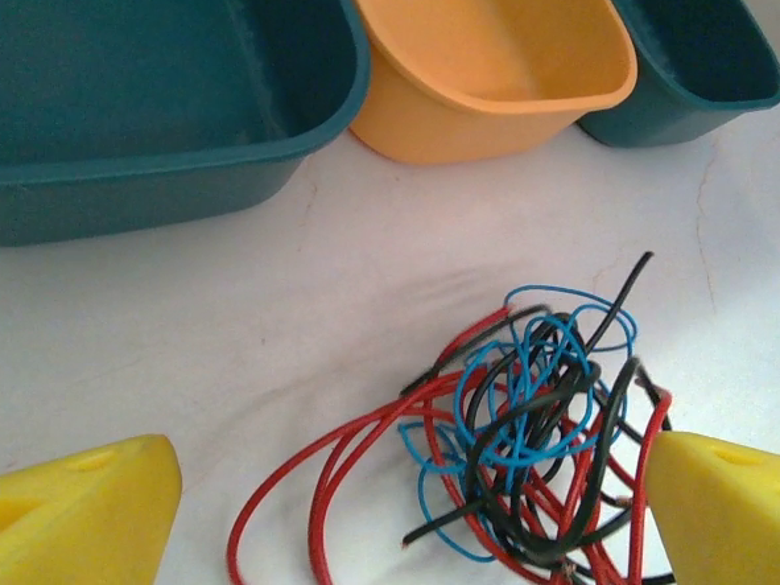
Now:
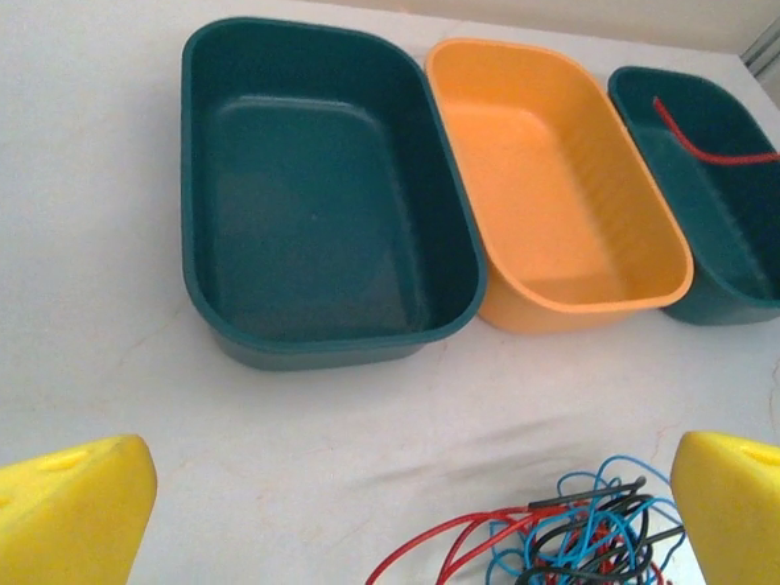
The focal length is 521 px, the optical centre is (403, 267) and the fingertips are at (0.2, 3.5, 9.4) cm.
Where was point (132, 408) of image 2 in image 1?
out of view
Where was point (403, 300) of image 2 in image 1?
[241, 116]
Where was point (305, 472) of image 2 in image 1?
[99, 403]
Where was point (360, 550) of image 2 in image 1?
[211, 499]
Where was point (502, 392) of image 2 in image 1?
[401, 246]
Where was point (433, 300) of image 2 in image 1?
[289, 115]
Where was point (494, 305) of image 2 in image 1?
[378, 117]
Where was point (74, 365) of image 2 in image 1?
out of view
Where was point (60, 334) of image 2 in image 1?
out of view
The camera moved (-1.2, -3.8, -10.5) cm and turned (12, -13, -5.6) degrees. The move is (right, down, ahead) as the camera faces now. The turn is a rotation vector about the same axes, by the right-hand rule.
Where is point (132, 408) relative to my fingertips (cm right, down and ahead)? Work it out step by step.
Match in image 1: out of view, so can't triangulate
Depth: about 26.9 cm
Right of the camera: about -14.1 cm
Down from the camera: about 7.4 cm
From the fingertips = (right, down, depth) - fingertips = (-14.1, 7.4, 26.9) - (0.2, 3.5, 9.4) = (-14.3, 3.9, 17.5) cm
Would closing now pinch that exact spot? no
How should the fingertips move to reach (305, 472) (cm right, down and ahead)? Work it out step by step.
Match in image 1: (99, 403)
Lens distortion: small
Without the rotation = (99, 403) rotated by (-12, 13, 5.6) degrees = (210, 482)
Shift in x = 210 - 305 = -95 px
Pixels from centre = 210 - 403 = -193 px
Depth = (focal length * move right - pixels from centre * move ahead) / shift = (521 * (-1.2) - (-193) * (-10.5)) / (-95) = (-625.2 - 2026.5) / (-95) = -2651.7 / (-95) = 27.9 cm
Right of the camera = (x - centre x) * depth / focal length = (305 - 403) * 27.9 / 521 = -5.2 cm
Down from the camera = (y - centre y) * depth / focal length = (472 - 267) * 27.9 / 521 = 11.0 cm
From the fingertips = (right, down, depth) - fingertips = (-5.2, 11.0, 27.9) - (0.2, 3.5, 9.4) = (-5.4, 7.5, 18.5) cm
Would closing now pinch that exact spot? no
